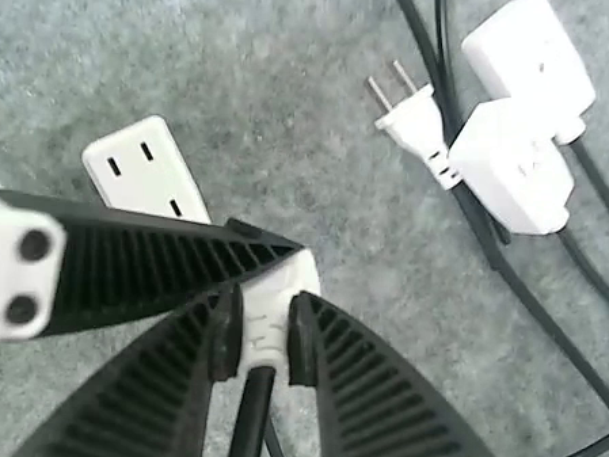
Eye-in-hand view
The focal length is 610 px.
Distance of the lone socket at pixel (x=147, y=168) from the lens? Use inches.
Answer:
8.3
If I'm looking through this camera, how far away is the loose plug at pixel (x=410, y=118)? Use inches.
Answer:
9.2
Check: the spot at pixel (x=411, y=446) nearer than 2 inches to camera? Reply YES or NO.
Answer:
NO
the depth at the spot at pixel (x=240, y=7)? Use inches.
Answer:
9.1
Could you estimate how far the spot at pixel (x=282, y=246) is from the camera? Use inches.
Answer:
6.5
